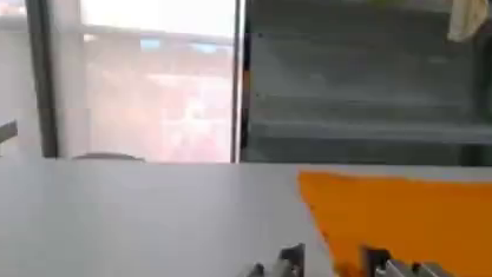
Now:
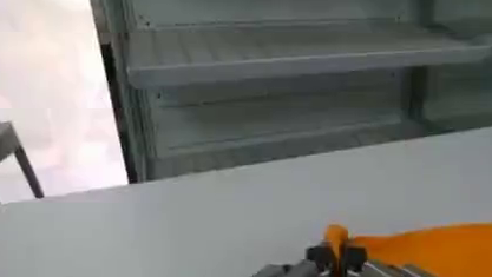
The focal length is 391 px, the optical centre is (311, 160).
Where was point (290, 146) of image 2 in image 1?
hidden
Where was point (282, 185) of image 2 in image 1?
[373, 174]
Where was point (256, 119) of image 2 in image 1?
hidden
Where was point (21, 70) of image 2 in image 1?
[157, 121]
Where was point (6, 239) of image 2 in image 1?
[236, 173]
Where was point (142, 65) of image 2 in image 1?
[259, 120]
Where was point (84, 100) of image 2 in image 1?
[195, 149]
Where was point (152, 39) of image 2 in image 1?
[263, 105]
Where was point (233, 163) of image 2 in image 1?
hidden
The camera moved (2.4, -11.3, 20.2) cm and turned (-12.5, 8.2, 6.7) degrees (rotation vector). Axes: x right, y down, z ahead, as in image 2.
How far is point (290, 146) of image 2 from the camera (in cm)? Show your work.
In image 1: hidden, so can't triangulate
Estimated depth: about 126.1 cm
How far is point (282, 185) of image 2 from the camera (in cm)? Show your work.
In image 1: (373, 174)
Lens distortion: small
Corrected for the turn = (373, 174) rotated by (12.5, -8.2, -6.7) degrees = (313, 84)
Disparity in y = 84 - 185 = -101 px
Pixels from centre = 84 - 160 = -76 px
Depth = (focal length * move down - pixels from centre * move ahead) / disparity = (391 * (-11.3) - (-76) * 20.2) / (-101) = (-4418.3 - (-1535.2)) / (-101) = -2883.1 / (-101) = 28.5 cm
